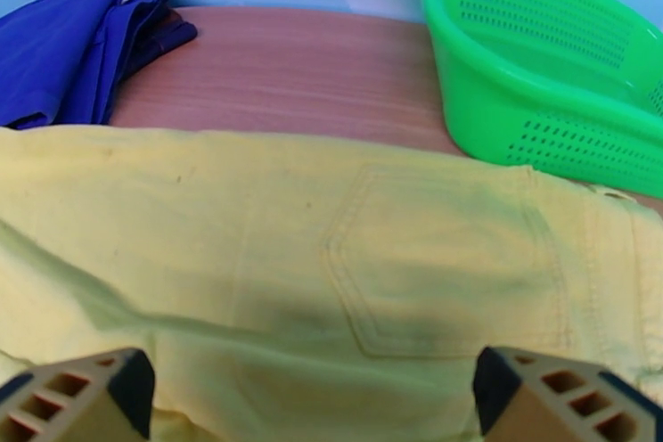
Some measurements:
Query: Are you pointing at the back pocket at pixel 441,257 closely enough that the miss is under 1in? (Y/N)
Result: N
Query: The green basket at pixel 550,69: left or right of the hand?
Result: right
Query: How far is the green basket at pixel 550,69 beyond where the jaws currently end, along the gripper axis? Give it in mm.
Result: 281mm
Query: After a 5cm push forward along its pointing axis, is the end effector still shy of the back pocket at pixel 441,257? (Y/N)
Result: Y
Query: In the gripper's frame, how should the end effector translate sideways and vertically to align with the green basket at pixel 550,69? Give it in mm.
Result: right by 244mm and up by 49mm
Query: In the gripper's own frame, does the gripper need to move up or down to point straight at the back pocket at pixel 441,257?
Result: down
